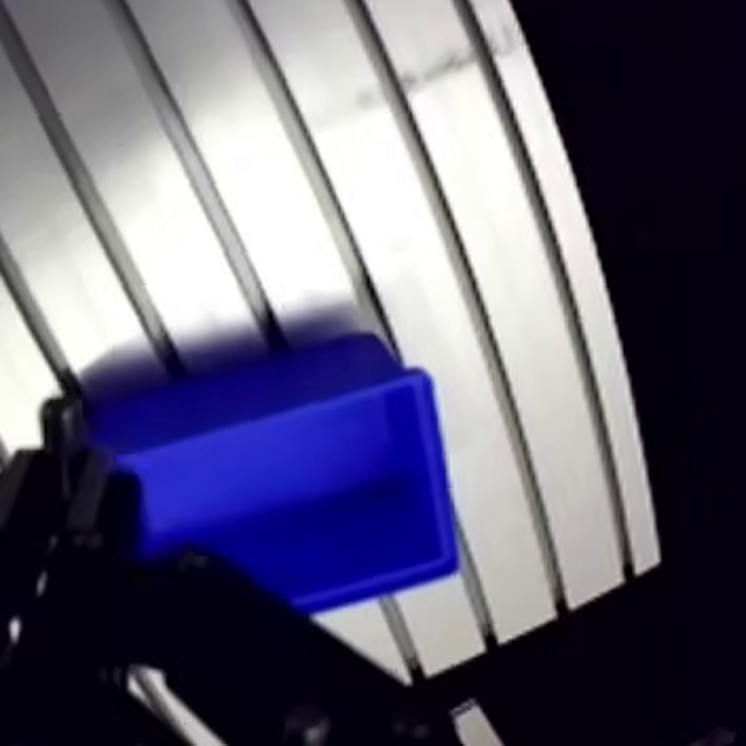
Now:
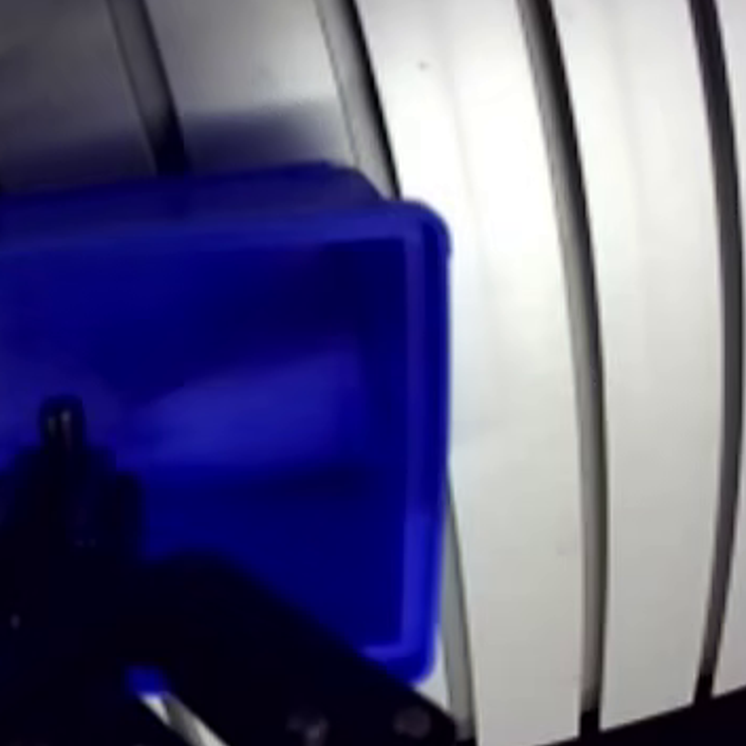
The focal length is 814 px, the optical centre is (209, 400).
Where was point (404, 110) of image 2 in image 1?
[392, 298]
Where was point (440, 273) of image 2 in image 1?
[431, 397]
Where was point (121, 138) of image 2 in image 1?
[245, 330]
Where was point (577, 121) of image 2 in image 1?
[480, 283]
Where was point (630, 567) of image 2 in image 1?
[558, 508]
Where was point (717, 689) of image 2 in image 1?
[638, 570]
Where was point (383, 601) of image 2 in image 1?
[427, 544]
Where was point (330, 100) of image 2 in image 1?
[354, 300]
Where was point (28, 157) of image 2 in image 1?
[201, 354]
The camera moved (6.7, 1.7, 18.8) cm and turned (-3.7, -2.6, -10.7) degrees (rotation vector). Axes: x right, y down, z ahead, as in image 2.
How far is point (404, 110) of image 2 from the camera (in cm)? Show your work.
In image 1: (392, 298)
Lens distortion: too large to triangulate
Estimated depth ≈ 18.8 cm
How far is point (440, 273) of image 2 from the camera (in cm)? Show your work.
In image 1: (431, 397)
Lens distortion: too large to triangulate
Estimated depth ≈ 12.9 cm
